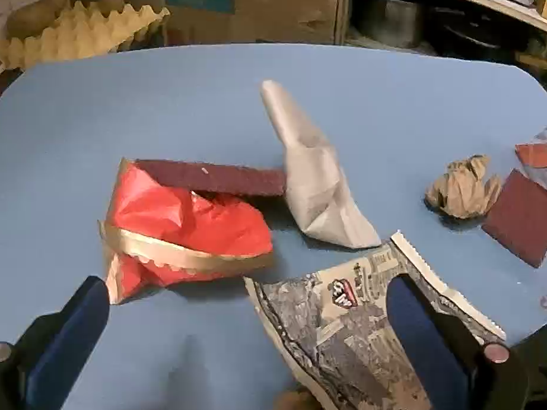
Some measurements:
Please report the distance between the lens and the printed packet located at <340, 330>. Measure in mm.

From where the picture was taken, the printed packet located at <340, 330> is about 140 mm away.

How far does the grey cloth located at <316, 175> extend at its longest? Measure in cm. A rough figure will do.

Taking its longest dimension, the grey cloth located at <316, 175> measures about 11 cm.

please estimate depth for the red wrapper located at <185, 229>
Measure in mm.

Looking through the camera, the red wrapper located at <185, 229> is about 178 mm away.

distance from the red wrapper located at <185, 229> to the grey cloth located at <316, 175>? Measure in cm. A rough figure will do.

distance from the red wrapper located at <185, 229> to the grey cloth located at <316, 175> is roughly 7 cm

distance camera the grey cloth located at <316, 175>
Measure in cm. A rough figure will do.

In camera coordinates, the grey cloth located at <316, 175> has a depth of 20 cm.

